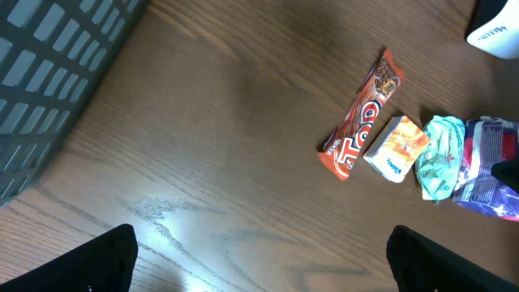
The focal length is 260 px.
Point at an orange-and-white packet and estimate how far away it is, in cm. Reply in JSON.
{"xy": [339, 153], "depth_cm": 33.1}
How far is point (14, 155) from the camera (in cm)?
21.7
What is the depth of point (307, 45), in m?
0.350
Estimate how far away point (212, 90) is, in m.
0.331
